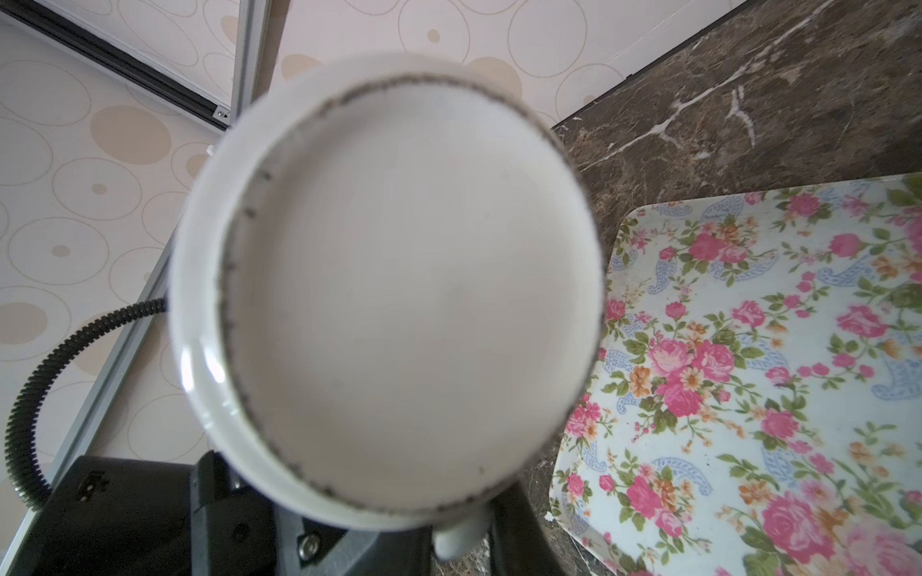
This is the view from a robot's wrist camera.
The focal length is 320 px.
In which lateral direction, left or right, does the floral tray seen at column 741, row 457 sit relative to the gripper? right
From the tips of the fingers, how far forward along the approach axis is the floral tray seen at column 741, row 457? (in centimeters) 8.4 cm
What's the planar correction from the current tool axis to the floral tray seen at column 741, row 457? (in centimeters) right 19.4 cm / down 11.0 cm
